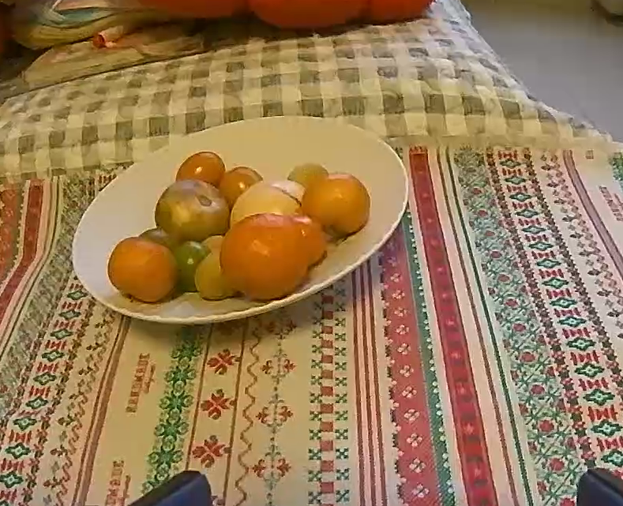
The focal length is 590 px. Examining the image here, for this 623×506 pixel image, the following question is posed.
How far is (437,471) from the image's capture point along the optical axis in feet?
0.749

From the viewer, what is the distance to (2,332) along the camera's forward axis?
0.339 meters

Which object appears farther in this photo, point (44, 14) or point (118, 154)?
point (44, 14)

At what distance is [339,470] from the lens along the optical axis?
0.233m

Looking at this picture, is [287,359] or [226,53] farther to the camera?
[226,53]

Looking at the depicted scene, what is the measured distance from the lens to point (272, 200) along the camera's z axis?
31.9cm

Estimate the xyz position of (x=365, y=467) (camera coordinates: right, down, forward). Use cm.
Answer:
(2.2, 8.9, 23.4)

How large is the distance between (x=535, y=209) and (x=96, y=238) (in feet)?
0.899

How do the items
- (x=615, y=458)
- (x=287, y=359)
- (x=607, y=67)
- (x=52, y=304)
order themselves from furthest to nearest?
(x=607, y=67), (x=52, y=304), (x=287, y=359), (x=615, y=458)

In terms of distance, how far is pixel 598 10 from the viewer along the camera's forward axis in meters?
1.917

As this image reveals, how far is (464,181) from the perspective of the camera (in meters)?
0.385

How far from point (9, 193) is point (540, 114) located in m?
0.407

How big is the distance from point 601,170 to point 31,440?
0.401m

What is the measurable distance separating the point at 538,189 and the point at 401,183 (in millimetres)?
115

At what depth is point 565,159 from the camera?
39.0cm

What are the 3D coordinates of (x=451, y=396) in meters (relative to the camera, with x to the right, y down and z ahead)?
(0.064, 0.066, 0.259)

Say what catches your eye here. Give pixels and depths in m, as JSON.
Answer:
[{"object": "fruits", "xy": [262, 256], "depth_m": 0.252}]

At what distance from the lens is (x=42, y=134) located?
1.389 ft
